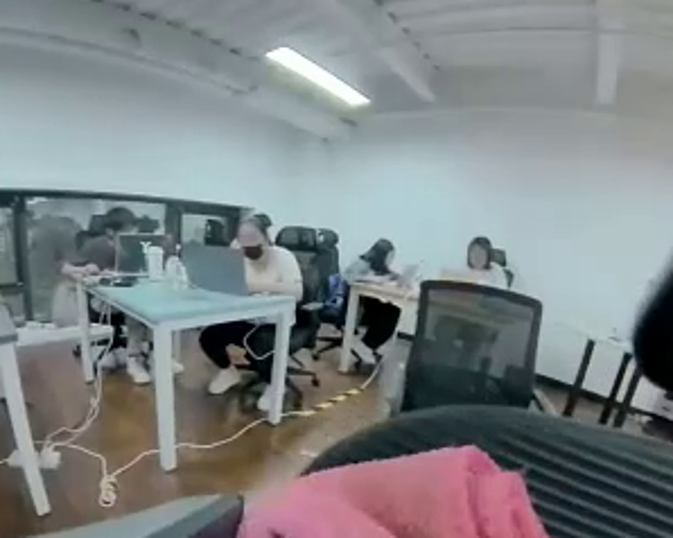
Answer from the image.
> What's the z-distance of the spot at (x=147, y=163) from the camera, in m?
2.966 metres
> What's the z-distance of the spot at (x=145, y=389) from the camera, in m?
1.849 metres
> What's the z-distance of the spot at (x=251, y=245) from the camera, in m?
1.867 metres
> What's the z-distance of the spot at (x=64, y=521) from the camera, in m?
0.758 metres
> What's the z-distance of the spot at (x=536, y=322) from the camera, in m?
1.249 metres
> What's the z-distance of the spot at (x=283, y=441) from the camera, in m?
1.635 metres
